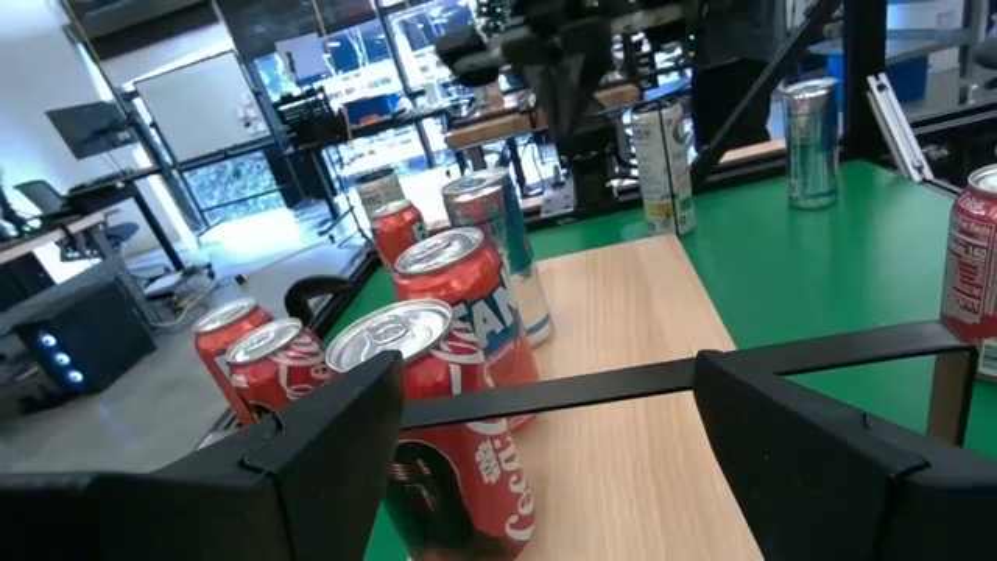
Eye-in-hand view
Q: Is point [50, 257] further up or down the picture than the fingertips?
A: Up.
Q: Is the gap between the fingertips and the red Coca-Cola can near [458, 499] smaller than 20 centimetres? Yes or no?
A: Yes.
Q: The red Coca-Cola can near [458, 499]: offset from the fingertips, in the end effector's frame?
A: Left by 2.9 centimetres, then down by 9.9 centimetres, then forward by 6.8 centimetres.
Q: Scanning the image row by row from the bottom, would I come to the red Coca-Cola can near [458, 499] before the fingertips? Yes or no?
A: Yes.
